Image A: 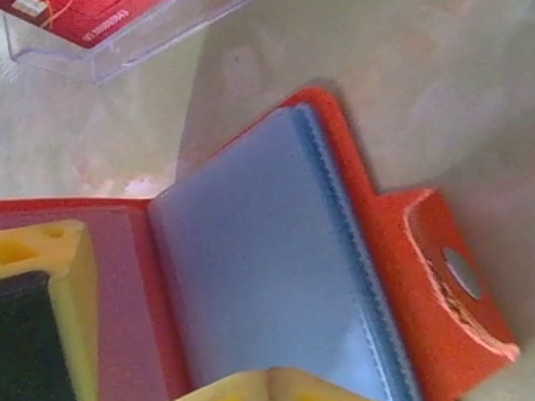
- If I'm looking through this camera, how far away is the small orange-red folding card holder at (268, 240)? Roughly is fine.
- 0.14 m.
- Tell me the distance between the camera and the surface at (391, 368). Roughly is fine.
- 0.12 m.
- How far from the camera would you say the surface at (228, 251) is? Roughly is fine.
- 0.15 m.
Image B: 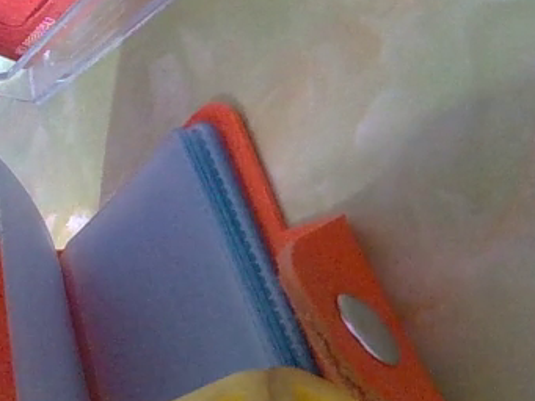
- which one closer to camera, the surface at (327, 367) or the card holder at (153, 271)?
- The surface at (327, 367).
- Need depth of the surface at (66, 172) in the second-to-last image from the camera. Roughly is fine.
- 0.24 m.
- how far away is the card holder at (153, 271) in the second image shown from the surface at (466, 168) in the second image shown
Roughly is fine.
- 0.07 m.
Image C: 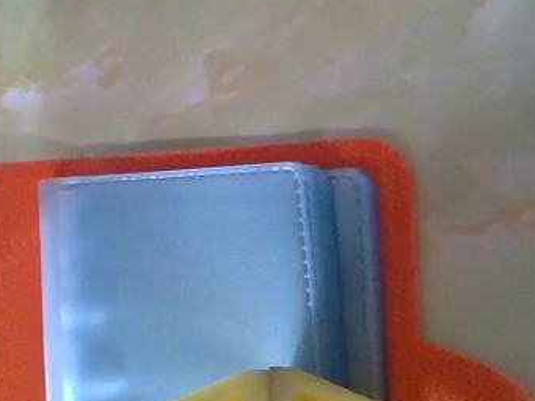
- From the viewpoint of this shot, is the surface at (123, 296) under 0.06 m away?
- Nope.
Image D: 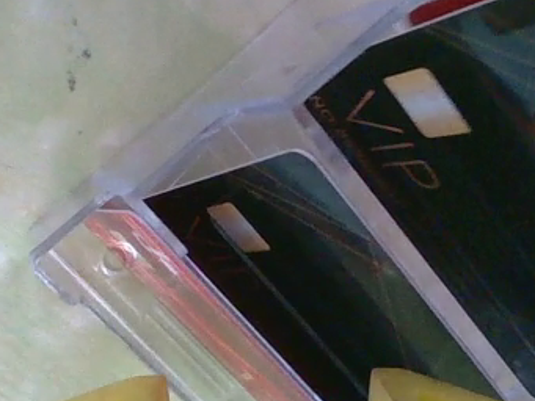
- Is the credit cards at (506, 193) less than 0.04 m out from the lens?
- Nope.
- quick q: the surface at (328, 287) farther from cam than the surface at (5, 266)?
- Nope.
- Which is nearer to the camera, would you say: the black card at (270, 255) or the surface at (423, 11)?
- The surface at (423, 11).
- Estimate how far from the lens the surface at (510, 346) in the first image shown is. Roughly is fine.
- 0.11 m.
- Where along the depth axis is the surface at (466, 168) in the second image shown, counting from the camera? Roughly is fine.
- 0.08 m.
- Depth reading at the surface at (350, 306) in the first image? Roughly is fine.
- 0.13 m.
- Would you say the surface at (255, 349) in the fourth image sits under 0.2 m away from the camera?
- Yep.
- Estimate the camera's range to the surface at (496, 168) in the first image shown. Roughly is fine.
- 0.11 m.
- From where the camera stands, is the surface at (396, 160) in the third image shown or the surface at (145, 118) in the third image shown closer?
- The surface at (396, 160) in the third image shown.
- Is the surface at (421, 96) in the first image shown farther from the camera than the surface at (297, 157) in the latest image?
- Yep.
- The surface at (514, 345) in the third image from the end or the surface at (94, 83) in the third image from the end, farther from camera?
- The surface at (94, 83) in the third image from the end.
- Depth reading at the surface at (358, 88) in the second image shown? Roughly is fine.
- 0.09 m.
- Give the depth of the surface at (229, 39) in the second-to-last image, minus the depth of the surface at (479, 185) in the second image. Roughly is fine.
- 0.03 m.
